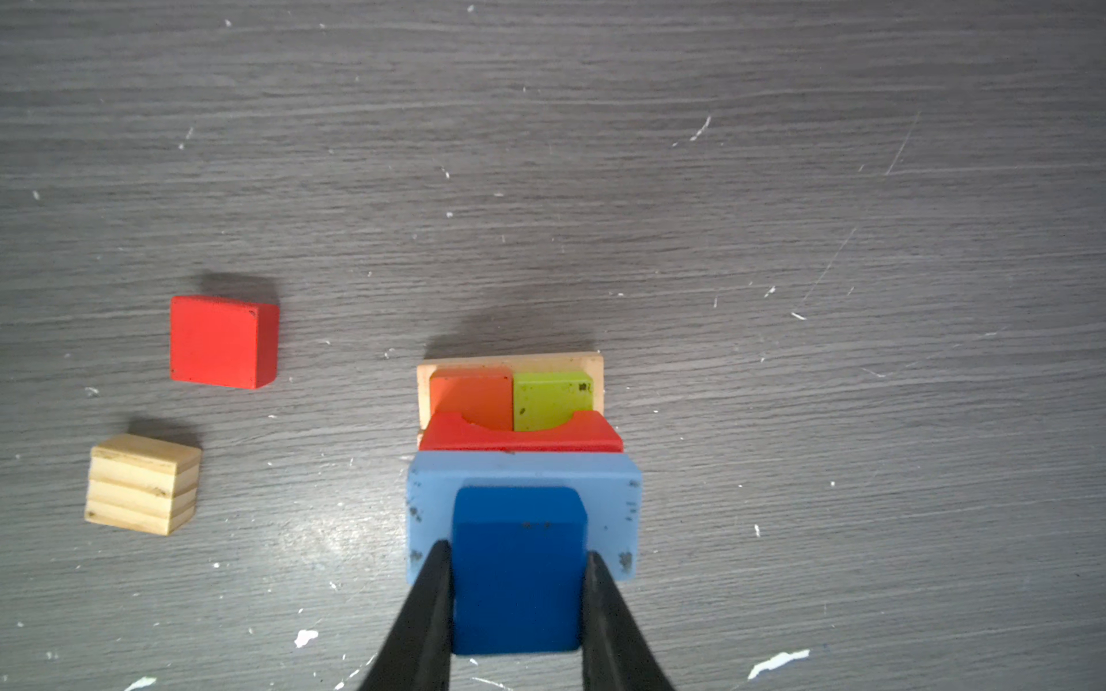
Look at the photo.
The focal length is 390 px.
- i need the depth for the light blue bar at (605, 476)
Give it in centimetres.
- About 9.7 cm
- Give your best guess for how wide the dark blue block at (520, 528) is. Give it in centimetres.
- About 2.8 cm
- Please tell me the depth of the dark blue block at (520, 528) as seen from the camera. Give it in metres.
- About 0.080 m
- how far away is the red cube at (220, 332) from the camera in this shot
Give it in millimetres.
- About 142 mm
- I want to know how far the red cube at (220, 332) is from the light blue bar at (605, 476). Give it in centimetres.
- About 14.5 cm
